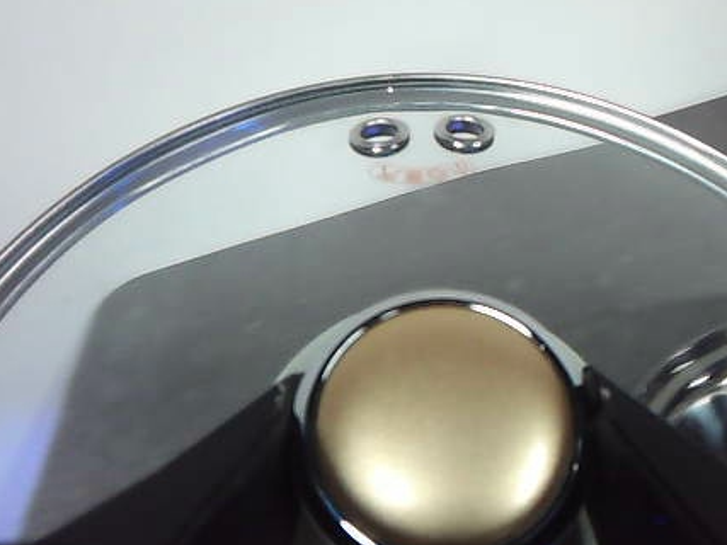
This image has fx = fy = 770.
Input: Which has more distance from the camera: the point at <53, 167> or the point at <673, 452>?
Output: the point at <53, 167>
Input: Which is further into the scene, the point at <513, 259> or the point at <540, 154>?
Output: the point at <540, 154>
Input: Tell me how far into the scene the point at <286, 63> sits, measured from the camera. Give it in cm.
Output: 75.3 centimetres
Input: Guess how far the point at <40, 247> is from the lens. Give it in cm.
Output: 19.2 centimetres
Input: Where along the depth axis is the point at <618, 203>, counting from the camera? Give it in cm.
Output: 74.2 centimetres
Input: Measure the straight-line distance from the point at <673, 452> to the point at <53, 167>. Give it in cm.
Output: 78.9 centimetres
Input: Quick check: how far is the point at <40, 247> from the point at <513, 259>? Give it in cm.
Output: 57.7 centimetres
